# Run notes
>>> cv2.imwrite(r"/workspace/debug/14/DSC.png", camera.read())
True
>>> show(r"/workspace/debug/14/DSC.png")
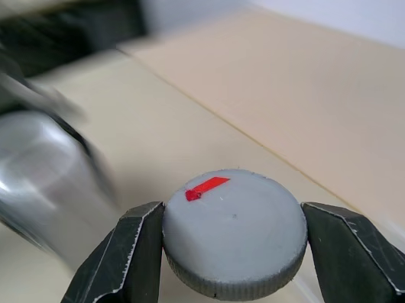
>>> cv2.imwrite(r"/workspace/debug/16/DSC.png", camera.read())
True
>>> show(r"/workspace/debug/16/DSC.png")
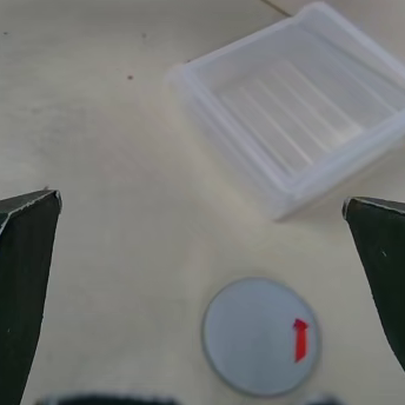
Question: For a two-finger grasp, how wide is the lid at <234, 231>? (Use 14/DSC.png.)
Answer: 4.4 cm

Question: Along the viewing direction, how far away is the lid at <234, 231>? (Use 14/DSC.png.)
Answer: 9.2 cm

